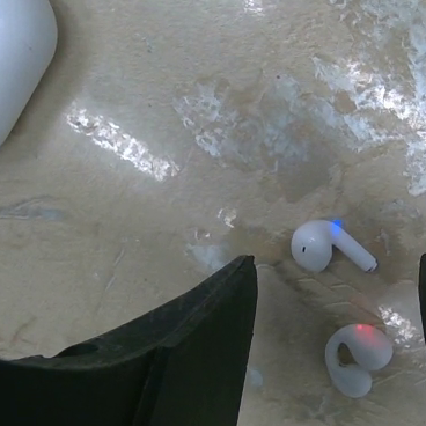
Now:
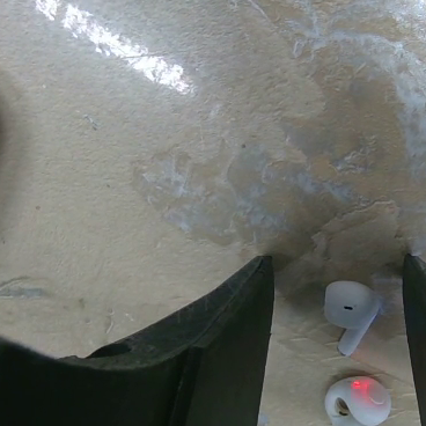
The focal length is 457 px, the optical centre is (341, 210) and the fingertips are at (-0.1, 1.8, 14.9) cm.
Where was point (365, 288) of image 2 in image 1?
[373, 226]
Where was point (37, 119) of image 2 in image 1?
[99, 39]
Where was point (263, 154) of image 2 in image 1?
[294, 86]
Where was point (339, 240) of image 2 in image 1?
[353, 173]
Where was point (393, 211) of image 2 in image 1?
[402, 147]
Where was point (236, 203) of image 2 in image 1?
[264, 130]
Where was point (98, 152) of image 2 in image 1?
[148, 73]
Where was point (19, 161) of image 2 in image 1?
[72, 76]
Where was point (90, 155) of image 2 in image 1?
[140, 76]
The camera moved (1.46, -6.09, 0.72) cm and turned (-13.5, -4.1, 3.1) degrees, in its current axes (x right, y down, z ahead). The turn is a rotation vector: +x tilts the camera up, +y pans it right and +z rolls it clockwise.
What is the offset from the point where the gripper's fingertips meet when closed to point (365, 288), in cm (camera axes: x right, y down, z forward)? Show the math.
Match in image 1: (373, 226)
Lens distortion: small
With the camera's turn undone = (373, 226) rotated by (13.5, 4.1, -3.1) degrees = (405, 114)
Disparity in y = 114 − 288 = -174 px
Pixels from centre = 114 − 210 = -96 px
Depth = (focal length × move down − pixels from centre × move ahead) / disparity = (457 × (-6.09) − (-96) × 0.72) / (-174) = (-2783.13 − (-69.12)) / (-174) = -2714.01 / (-174) = 15.6 cm
Right of the camera = (x − centre x) × depth / focal length = (365 − 341) × 15.6 / 457 = 0.8 cm
Down from the camera = (y − centre y) × depth / focal length = (288 − 210) × 15.6 / 457 = 2.7 cm
From the fingertips = (right, down, depth) − fingertips = (0.8, 2.7, 15.6) − (-0.1, 1.8, 14.9) = (0.9, 0.9, 0.7) cm
Would the fingertips close on that exact spot? maybe
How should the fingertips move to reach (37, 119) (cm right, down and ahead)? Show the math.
Match in image 1: (99, 39)
Lens distortion: small
With the camera's turn undone = (99, 39) rotated by (13.5, 4.1, -3.1) degrees = (101, -74)
Disparity in y = -74 − 119 = -193 px
Pixels from centre = -74 − 210 = -284 px
Depth = (focal length × move down − pixels from centre × move ahead) / disparity = (457 × (-6.09) − (-284) × 0.72) / (-193) = (-2783.13 − (-204.48)) / (-193) = -2578.65 / (-193) = 13.4 cm
Right of the camera = (x − centre x) × depth / focal length = (37 − 341) × 13.4 / 457 = -8.9 cm
Down from the camera = (y − centre y) × depth / focal length = (119 − 210) × 13.4 / 457 = -2.7 cm
From the fingertips = (right, down, depth) − fingertips = (-8.9, -2.7, 13.4) − (-0.1, 1.8, 14.9) = (-8.8, -4.5, -1.5) cm
Would the fingertips close on that exact spot? no
